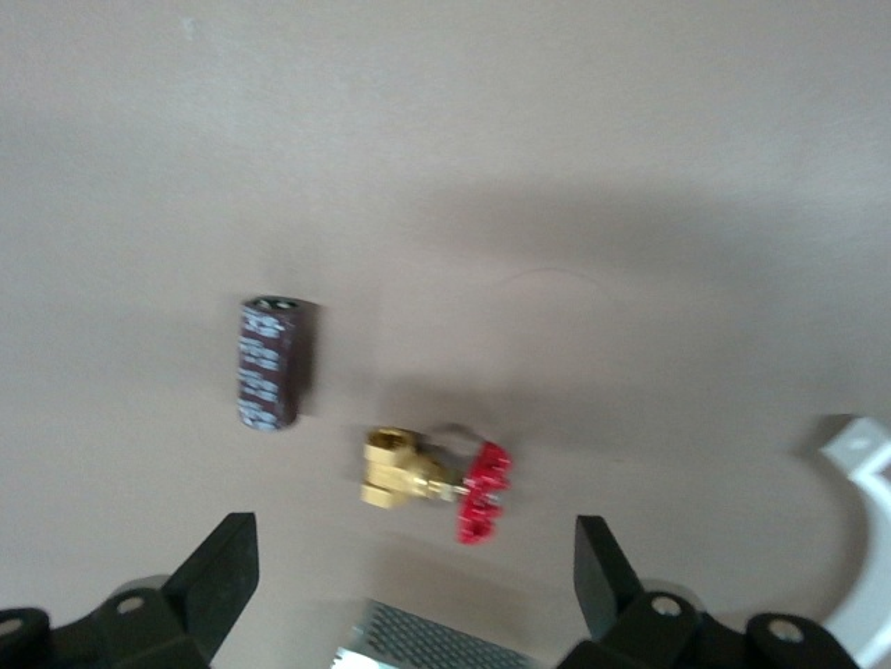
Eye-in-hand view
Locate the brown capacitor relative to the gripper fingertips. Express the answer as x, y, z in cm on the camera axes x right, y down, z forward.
-7.2, -7.2, 8.4
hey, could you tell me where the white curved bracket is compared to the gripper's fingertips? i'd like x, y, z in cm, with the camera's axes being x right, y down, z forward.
20.8, -0.8, 9.4
